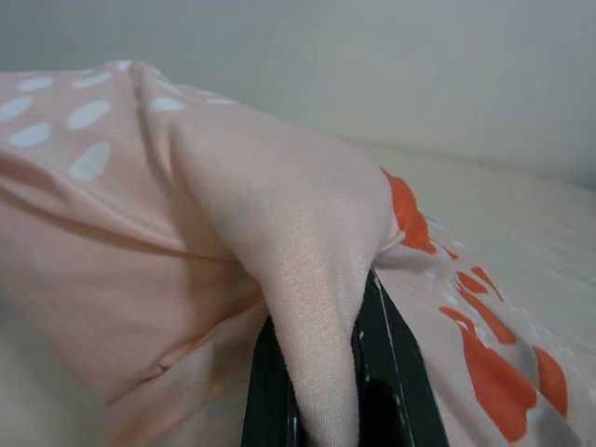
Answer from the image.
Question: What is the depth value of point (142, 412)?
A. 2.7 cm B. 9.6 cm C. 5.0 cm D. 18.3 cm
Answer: B. 9.6 cm

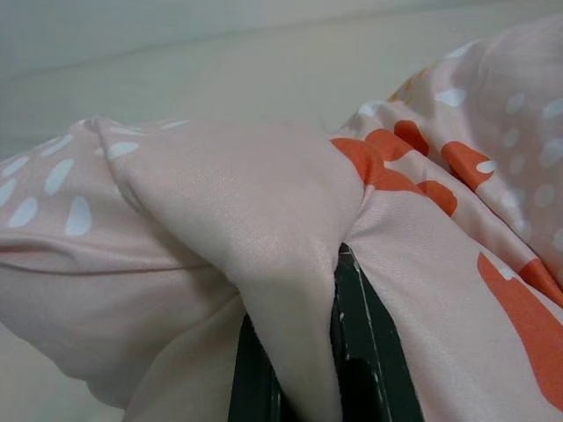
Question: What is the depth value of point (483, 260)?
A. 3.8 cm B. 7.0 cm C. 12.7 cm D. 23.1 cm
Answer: C. 12.7 cm

